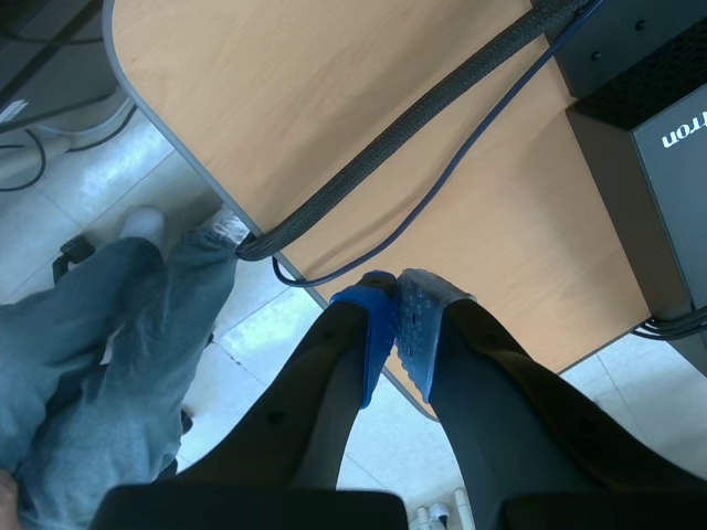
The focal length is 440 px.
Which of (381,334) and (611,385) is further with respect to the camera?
(611,385)

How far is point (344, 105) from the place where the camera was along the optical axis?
0.290 meters

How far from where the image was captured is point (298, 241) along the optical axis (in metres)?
0.336

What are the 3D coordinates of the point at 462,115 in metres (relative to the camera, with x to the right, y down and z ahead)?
(0.072, -0.108, 0.297)

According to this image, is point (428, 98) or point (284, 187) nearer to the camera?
point (428, 98)

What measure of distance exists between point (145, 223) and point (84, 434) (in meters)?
0.514

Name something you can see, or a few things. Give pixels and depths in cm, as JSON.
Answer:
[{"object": "desk", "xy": [330, 110], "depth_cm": 29.1}]

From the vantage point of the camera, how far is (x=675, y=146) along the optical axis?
0.238 metres

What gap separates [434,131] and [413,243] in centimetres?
8.6

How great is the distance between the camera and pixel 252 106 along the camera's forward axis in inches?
11.32

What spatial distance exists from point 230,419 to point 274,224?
1240mm

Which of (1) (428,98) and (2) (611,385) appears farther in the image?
(2) (611,385)

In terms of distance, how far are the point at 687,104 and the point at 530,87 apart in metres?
0.093

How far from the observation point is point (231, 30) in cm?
26.6

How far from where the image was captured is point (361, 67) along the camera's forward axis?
0.919ft

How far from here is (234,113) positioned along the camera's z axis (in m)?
0.289

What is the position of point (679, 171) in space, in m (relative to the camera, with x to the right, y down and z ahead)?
(0.184, -0.058, 0.245)

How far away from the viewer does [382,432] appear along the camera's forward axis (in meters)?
1.445
